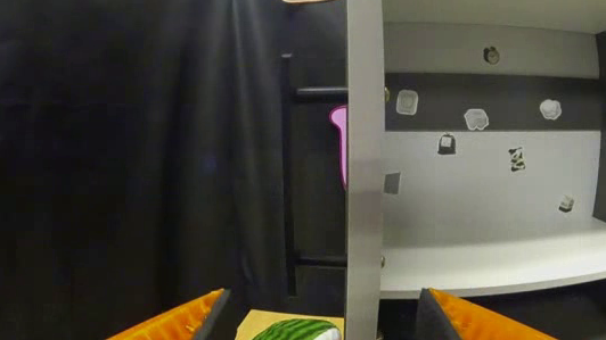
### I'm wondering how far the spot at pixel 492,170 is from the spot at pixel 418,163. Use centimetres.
14.2

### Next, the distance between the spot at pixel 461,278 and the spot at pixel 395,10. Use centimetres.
48.0

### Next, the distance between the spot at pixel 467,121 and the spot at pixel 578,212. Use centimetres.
32.5

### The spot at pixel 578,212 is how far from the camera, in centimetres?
57.5

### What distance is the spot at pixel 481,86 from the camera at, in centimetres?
58.6

